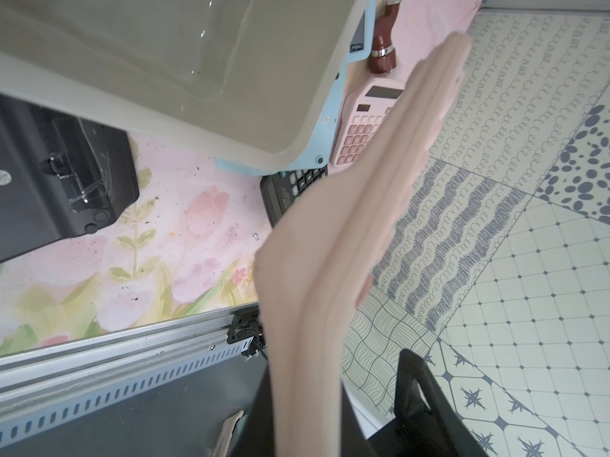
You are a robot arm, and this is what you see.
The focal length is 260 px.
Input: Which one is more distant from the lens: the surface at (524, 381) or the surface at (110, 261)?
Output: The surface at (524, 381).
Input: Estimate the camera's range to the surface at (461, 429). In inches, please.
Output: 5.8 inches.
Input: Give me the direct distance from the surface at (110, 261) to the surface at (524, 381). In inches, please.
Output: 29.4 inches.
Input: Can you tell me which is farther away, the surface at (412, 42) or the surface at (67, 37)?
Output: The surface at (412, 42).
